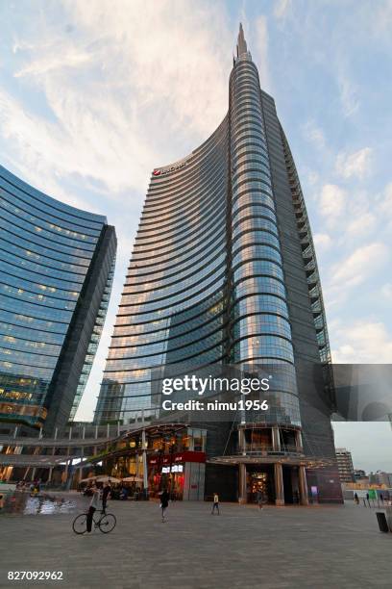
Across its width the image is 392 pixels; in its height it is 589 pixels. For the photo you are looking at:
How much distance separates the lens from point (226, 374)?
7119cm

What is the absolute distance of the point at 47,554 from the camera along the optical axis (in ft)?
29.1

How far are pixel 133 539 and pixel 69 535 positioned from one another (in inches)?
95.5

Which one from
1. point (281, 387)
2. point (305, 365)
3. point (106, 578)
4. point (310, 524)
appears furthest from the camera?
point (305, 365)

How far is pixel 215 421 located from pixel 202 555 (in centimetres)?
4657

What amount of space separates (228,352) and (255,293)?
17836 mm

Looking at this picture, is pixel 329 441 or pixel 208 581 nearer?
pixel 208 581

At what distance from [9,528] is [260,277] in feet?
197

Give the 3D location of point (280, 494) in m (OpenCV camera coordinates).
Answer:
(11.47, 27.21, 43.62)

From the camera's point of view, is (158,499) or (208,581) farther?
(158,499)

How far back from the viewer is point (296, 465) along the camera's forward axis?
48.2m

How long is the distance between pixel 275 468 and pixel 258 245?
1747 inches

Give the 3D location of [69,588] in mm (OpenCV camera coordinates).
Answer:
(-2504, 5818, 6336)

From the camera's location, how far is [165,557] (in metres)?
9.25

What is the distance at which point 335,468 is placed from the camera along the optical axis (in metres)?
55.8

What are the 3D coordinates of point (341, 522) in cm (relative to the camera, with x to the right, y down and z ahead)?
(1013, 1582, 2225)

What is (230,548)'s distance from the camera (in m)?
11.2

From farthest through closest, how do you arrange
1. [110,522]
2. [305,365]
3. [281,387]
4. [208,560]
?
[305,365] > [281,387] > [110,522] > [208,560]

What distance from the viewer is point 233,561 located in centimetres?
920

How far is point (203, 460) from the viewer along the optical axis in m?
47.1

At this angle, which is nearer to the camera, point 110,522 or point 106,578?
point 106,578

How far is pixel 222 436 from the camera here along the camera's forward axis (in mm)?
54344

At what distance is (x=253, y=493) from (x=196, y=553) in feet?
144
